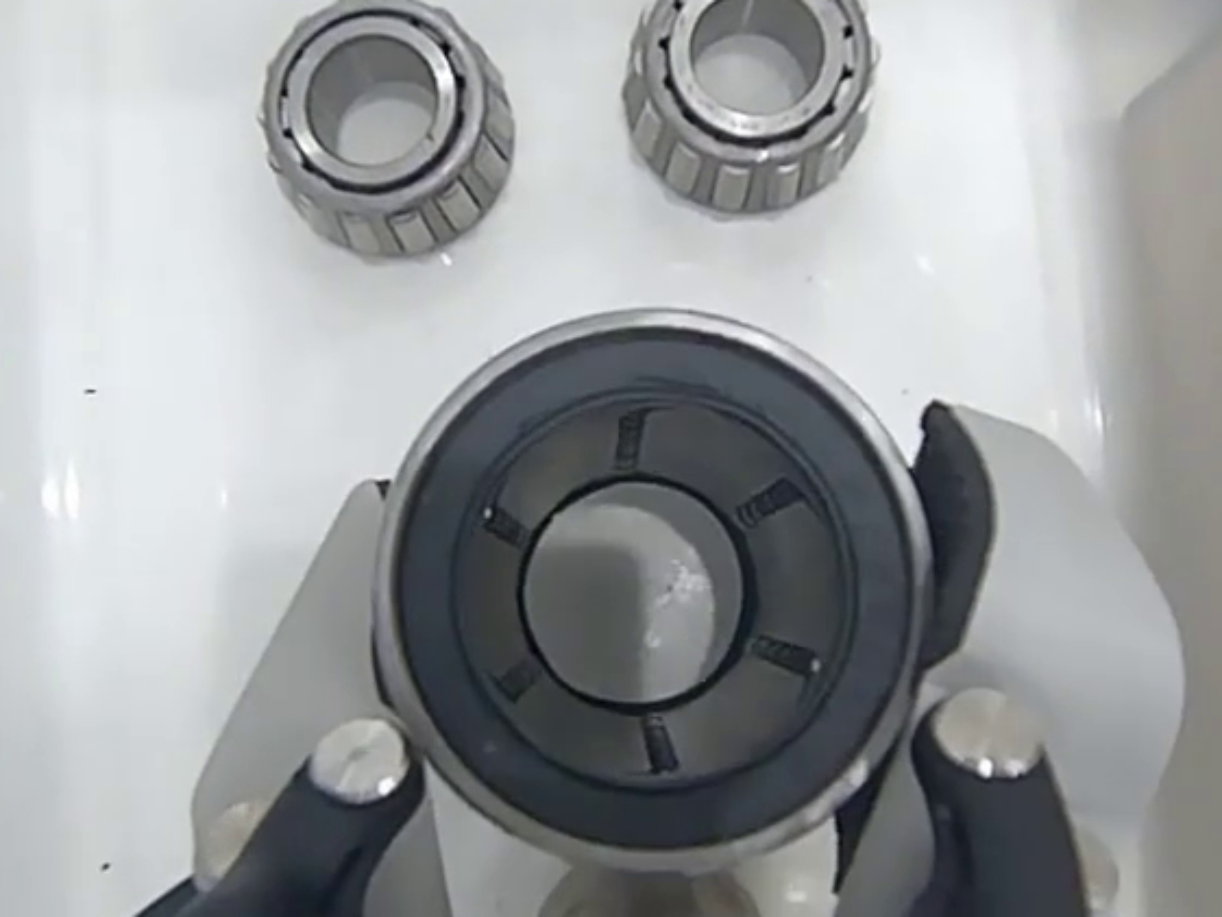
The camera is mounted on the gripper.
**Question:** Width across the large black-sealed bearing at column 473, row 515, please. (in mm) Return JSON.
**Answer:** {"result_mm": 51}

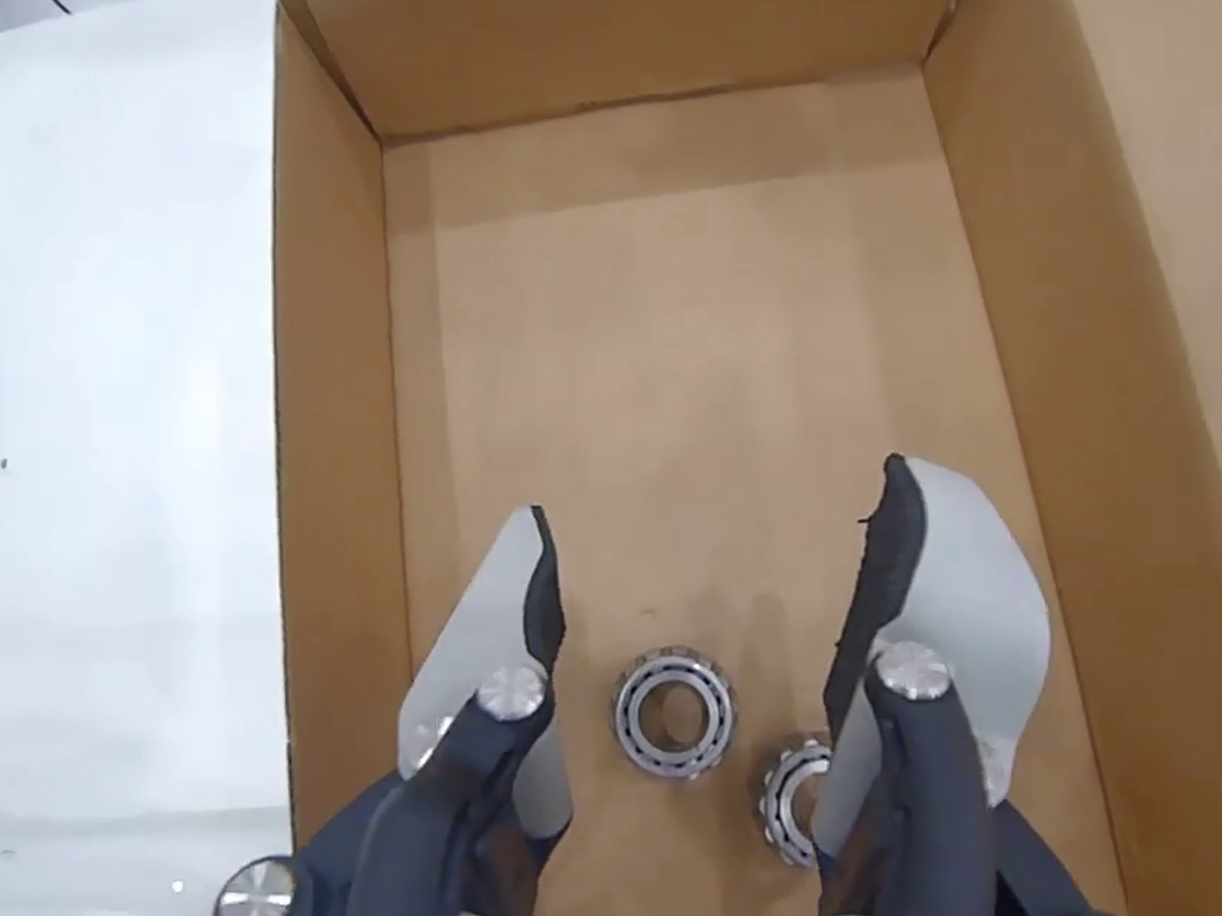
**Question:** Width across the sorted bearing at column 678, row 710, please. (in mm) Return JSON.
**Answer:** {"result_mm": 34}

